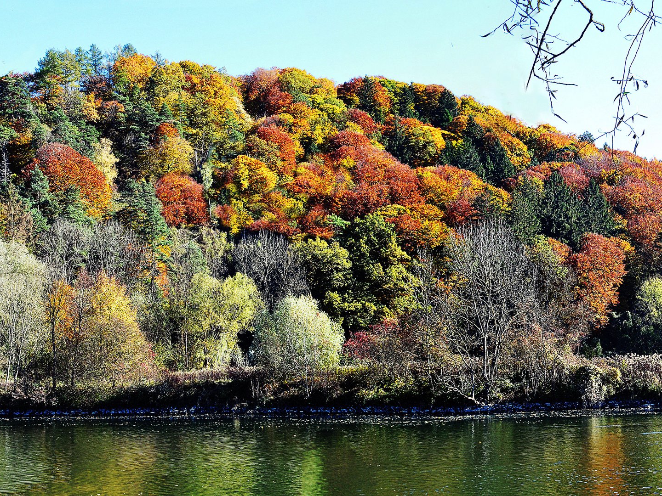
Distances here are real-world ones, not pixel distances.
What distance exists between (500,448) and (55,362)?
2637 centimetres

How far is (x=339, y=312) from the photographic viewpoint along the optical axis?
4668 centimetres

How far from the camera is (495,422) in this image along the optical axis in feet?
95.0

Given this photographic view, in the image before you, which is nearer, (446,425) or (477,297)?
(446,425)

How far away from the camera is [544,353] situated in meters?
33.6

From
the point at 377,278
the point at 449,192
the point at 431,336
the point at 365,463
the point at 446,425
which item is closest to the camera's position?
the point at 365,463

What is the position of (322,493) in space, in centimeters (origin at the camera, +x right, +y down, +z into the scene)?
(-19, 581, 1650)

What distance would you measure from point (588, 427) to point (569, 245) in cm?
2991

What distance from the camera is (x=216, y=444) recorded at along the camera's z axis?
25167 mm

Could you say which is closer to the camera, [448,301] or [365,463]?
[365,463]

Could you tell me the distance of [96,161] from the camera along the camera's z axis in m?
63.5

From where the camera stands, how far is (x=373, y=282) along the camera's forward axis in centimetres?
4784

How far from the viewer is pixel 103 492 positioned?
1714 cm

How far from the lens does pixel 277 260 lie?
5121 centimetres

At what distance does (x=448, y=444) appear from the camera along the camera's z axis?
23.1m

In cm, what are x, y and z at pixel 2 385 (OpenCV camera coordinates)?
(-1797, 752, 3843)

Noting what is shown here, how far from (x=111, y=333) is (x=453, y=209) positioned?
96.1 feet

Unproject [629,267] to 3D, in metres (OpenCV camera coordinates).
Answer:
(23.46, 1.57, 54.47)

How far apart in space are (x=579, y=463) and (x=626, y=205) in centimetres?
4565

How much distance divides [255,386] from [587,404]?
16462mm

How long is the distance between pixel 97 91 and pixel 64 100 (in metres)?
8.12

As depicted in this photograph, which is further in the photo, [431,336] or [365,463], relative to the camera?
[431,336]

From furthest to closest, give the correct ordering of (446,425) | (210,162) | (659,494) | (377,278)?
1. (210,162)
2. (377,278)
3. (446,425)
4. (659,494)
